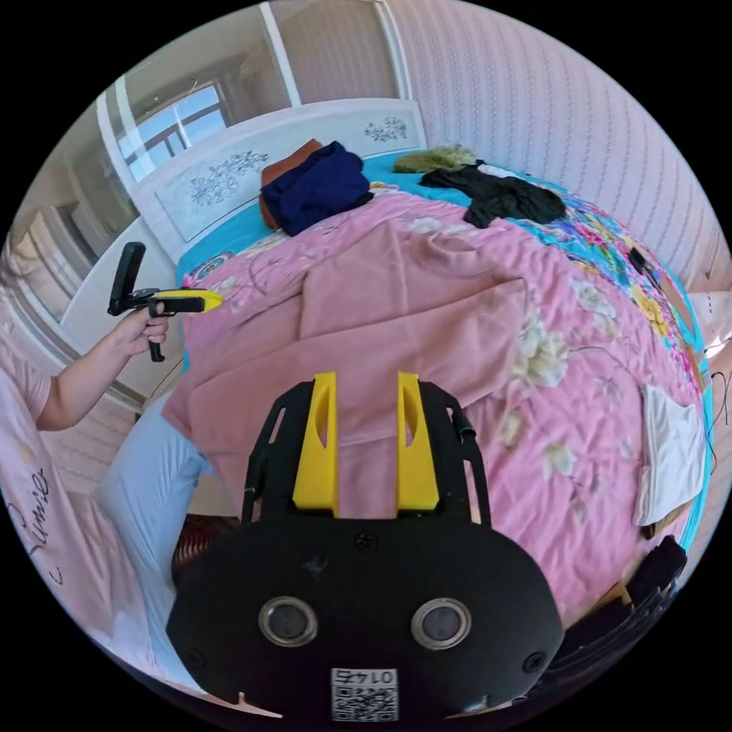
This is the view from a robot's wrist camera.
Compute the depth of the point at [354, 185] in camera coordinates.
Approximately 0.463 m

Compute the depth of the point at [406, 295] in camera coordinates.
Approximately 0.322 m

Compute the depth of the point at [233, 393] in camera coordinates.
Approximately 0.272 m

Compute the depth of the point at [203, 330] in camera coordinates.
Approximately 0.373 m

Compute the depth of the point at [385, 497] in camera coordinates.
Approximately 0.189 m

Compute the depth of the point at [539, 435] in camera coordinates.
Approximately 0.187 m

